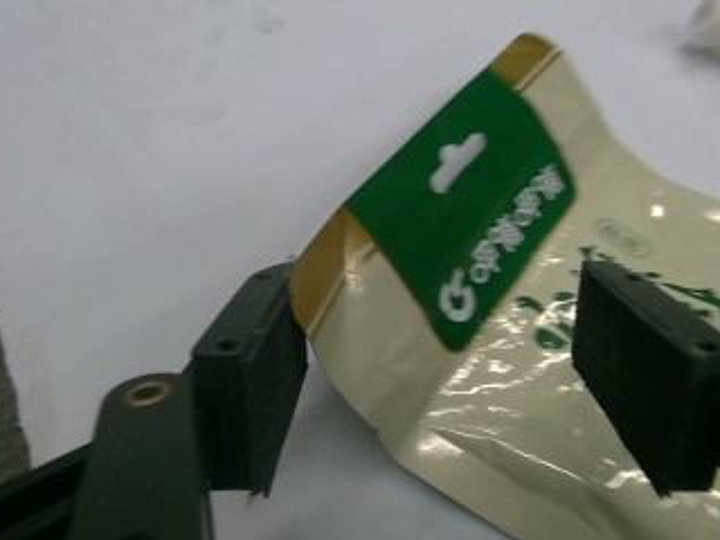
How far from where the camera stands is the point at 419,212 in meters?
0.116

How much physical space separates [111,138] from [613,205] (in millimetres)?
170

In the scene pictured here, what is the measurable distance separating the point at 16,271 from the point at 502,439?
14.2 centimetres

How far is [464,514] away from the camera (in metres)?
0.111

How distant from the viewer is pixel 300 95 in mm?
182

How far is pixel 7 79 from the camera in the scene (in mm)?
186

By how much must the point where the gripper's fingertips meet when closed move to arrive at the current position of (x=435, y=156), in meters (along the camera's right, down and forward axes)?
(0.002, -0.035, 0.008)

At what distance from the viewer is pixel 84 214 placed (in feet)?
0.507

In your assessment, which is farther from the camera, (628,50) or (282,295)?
(628,50)

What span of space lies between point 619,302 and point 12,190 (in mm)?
176

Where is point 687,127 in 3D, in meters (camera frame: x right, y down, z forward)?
(0.122, -0.053, 0.173)

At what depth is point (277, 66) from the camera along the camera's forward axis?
191 mm

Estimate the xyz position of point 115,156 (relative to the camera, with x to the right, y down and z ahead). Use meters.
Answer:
(-0.081, -0.038, 0.167)

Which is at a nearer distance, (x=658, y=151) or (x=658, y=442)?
(x=658, y=442)

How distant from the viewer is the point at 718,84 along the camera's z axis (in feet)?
0.608

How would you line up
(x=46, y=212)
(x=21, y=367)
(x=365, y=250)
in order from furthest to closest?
(x=46, y=212) > (x=21, y=367) > (x=365, y=250)

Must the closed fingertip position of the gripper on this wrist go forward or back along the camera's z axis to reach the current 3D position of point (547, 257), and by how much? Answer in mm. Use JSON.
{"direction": "forward", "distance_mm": 29}

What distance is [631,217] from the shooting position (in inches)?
5.98

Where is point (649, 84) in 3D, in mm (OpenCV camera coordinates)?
(115, -74, 185)

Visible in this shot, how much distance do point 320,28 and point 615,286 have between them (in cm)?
17.0

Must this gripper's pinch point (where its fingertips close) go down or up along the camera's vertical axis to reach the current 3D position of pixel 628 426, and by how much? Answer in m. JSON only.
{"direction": "down", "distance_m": 0.020}

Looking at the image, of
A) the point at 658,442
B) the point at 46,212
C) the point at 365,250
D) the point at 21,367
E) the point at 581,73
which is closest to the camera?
the point at 658,442

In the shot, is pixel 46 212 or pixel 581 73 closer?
pixel 46 212

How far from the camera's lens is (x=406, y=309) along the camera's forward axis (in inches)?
4.44

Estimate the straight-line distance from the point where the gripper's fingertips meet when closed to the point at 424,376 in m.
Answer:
0.020
